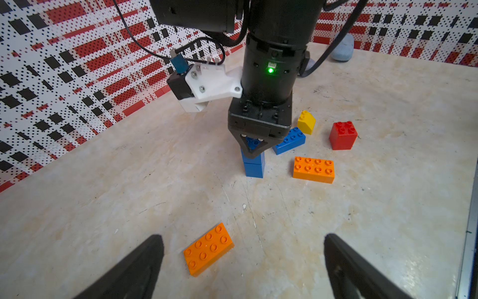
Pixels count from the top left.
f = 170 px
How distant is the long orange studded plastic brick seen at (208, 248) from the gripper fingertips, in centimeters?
About 16 centimeters
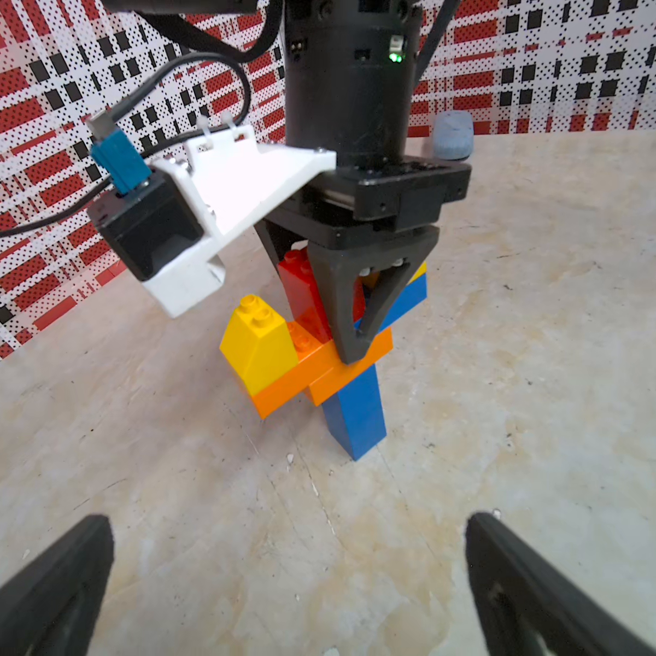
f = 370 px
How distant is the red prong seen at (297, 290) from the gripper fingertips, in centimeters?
About 13 centimeters
